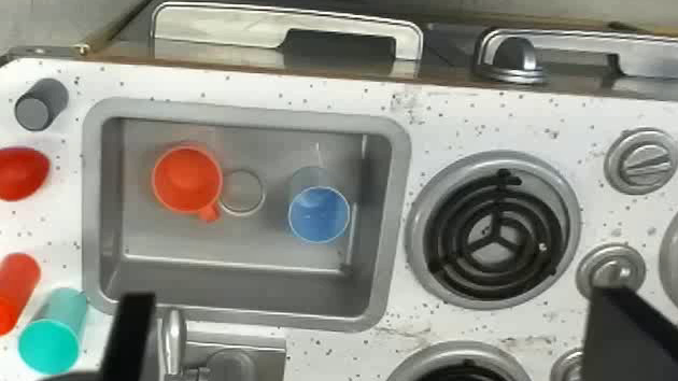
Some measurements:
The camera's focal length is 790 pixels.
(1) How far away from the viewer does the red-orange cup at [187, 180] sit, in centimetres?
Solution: ~65.2 cm
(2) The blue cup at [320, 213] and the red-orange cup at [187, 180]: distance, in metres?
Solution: ~0.115 m
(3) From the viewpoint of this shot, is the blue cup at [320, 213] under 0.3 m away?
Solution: No
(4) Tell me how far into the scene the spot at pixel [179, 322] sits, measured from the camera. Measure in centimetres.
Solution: ~61.5 cm
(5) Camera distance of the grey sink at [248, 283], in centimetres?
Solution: ~69.2 cm
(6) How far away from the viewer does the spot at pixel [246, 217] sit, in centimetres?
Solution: ~69.3 cm
